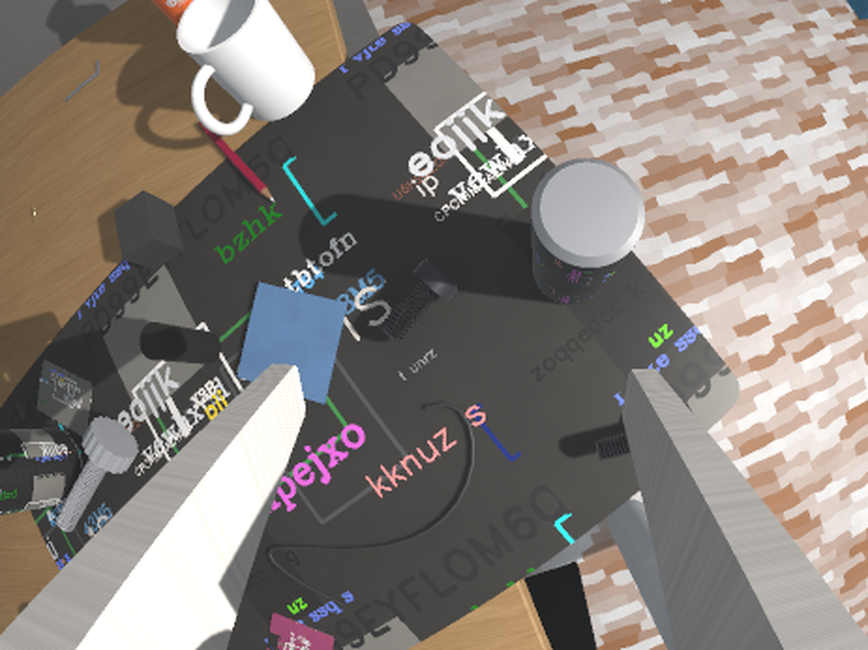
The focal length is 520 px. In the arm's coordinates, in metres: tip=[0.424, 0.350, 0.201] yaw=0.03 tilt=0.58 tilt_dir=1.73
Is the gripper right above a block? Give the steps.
Block: at (147, 231)
Where the gripper would land: (507, 380)
Gap right in the picture: about -0.281 m
Gap up in the picture: about 0.101 m
Picture right, in the arm's axes = (cos(yaw), sin(yaw)) = (cos(0.03), sin(0.03)) = (1.000, 0.030)
Picture up, in the arm's axes = (-sin(yaw), cos(yaw)) = (-0.030, 1.000)
Move = gap right * picture right + gap up * picture up = -0.281 * (1.000, 0.030) + 0.101 * (-0.030, 1.000) = (-0.284, 0.093) m
Goal = tip + move = (0.424, 0.350) + (-0.284, 0.093) = (0.140, 0.443) m
Length of the move = sqrt((-0.284)^2 + 0.093^2) = 0.299 m
Lined up (within 0.02 m)? 0.299 >= 0.02, so no
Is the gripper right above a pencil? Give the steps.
Pencil: at (237, 162)
Where the gripper would land: (507, 380)
Gap right in the picture: about -0.224 m
Gap up in the picture: about 0.169 m
Picture right, in the arm's axes = (cos(yaw), sin(yaw)) = (cos(0.03), sin(0.03)) = (1.000, 0.030)
Picture up, in the arm's axes = (-sin(yaw), cos(yaw)) = (-0.030, 1.000)
Move = gap right * picture right + gap up * picture up = -0.224 * (1.000, 0.030) + 0.169 * (-0.030, 1.000) = (-0.229, 0.162) m
Goal = tip + move = (0.424, 0.350) + (-0.229, 0.162) = (0.195, 0.512) m
Length of the move = sqrt((-0.229)^2 + 0.162^2) = 0.281 m
Lined up (within 0.02 m)? 0.281 >= 0.02, so no
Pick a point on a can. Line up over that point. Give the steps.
Can: at (583, 227)
Where the gripper would land: (507, 380)
Gap right in the picture: about 0.040 m
Gap up in the picture: about 0.069 m
Picture right, in the arm's axes = (cos(yaw), sin(yaw)) = (cos(0.03), sin(0.03)) = (1.000, 0.030)
Picture up, in the arm's axes = (-sin(yaw), cos(yaw)) = (-0.030, 1.000)
Move = gap right * picture right + gap up * picture up = 0.040 * (1.000, 0.030) + 0.069 * (-0.030, 1.000) = (0.038, 0.070) m
Goal = tip + move = (0.424, 0.350) + (0.038, 0.070) = (0.462, 0.420) m
Length of the move = sqrt(0.038^2 + 0.070^2) = 0.080 m
Already lined up (within 0.02 m)? 0.080 >= 0.02, so no
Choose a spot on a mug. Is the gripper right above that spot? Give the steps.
Mug: at (244, 59)
Where the gripper would land: (507, 380)
Gap right in the picture: about -0.182 m
Gap up in the picture: about 0.215 m
Picture right, in the arm's axes = (cos(yaw), sin(yaw)) = (cos(0.03), sin(0.03)) = (1.000, 0.030)
Picture up, in the arm's axes = (-sin(yaw), cos(yaw)) = (-0.030, 1.000)
Move = gap right * picture right + gap up * picture up = -0.182 * (1.000, 0.030) + 0.215 * (-0.030, 1.000) = (-0.188, 0.210) m
Goal = tip + move = (0.424, 0.350) + (-0.188, 0.210) = (0.236, 0.560) m
Length of the move = sqrt((-0.188)^2 + 0.210^2) = 0.282 m
Lined up (within 0.02 m)? 0.282 >= 0.02, so no
